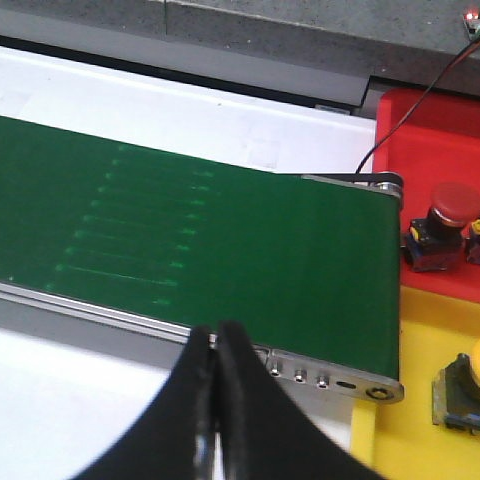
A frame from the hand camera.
Aligning the TCP with the yellow tray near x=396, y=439 requires a shift to the right.
In the photo, the red button near x=458, y=202 is found to the right of the gripper.
Looking down the gripper's axis, the fingertips are behind the yellow tray by 16.7 cm.
The red button near x=458, y=202 lies ahead of the gripper tips, along the gripper axis, by 25.5 cm.
